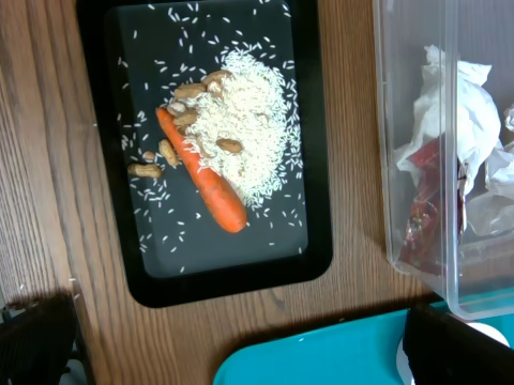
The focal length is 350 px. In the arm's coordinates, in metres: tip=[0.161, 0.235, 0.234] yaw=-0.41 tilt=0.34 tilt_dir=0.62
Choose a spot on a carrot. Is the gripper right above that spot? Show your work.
Carrot: at (224, 204)
Going straight down, the gripper lands at: (193, 188)
Offset right in the image ≈ 0.026 m
Offset up in the image ≈ -0.012 m
Image right, in the arm's axes = (cos(yaw), sin(yaw)) = (cos(-0.41), sin(-0.41)) = (0.917, -0.399)
Image up, in the arm's axes = (-sin(yaw), cos(yaw)) = (0.399, 0.917)
Move = offset right · image right + offset up · image up = 0.026 · (0.917, -0.399) + (-0.012) · (0.399, 0.917) = (0.019, -0.021) m
New position = tip + move = (0.161, 0.235) + (0.019, -0.021) = (0.180, 0.214) m
Distance to move = √(0.019² + (-0.021)²) = 0.028 m
Lined up (within 0.02 m)? 0.028 ≥ 0.02, so no
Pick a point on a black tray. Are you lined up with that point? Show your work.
Black tray: at (278, 252)
Going straight down, the gripper lands at: (193, 188)
Offset right in the image ≈ 0.086 m
Offset up in the image ≈ -0.067 m
Image right, in the arm's axes = (cos(yaw), sin(yaw)) = (cos(-0.41), sin(-0.41)) = (0.917, -0.399)
Image up, in the arm's axes = (-sin(yaw), cos(yaw)) = (0.399, 0.917)
Move = offset right · image right + offset up · image up = 0.086 · (0.917, -0.399) + (-0.067) · (0.399, 0.917) = (0.052, -0.096) m
New position = tip + move = (0.161, 0.235) + (0.052, -0.096) = (0.213, 0.139) m
Distance to move = √(0.052² + (-0.096)²) = 0.109 m
Lined up (within 0.02 m)? 0.109 ≥ 0.02, so no
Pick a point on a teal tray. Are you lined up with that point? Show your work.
Teal tray: at (343, 353)
Going straight down, the gripper lands at: (193, 188)
Offset right in the image ≈ 0.166 m
Offset up in the image ≈ -0.191 m
Image right, in the arm's axes = (cos(yaw), sin(yaw)) = (cos(-0.41), sin(-0.41)) = (0.917, -0.399)
Image up, in the arm's axes = (-sin(yaw), cos(yaw)) = (0.399, 0.917)
Move = offset right · image right + offset up · image up = 0.166 · (0.917, -0.399) + (-0.191) · (0.399, 0.917) = (0.076, -0.241) m
New position = tip + move = (0.161, 0.235) + (0.076, -0.241) = (0.237, -0.006) m
Distance to move = √(0.076² + (-0.241)²) = 0.253 m
Lined up (within 0.02 m)? 0.253 ≥ 0.02, so no
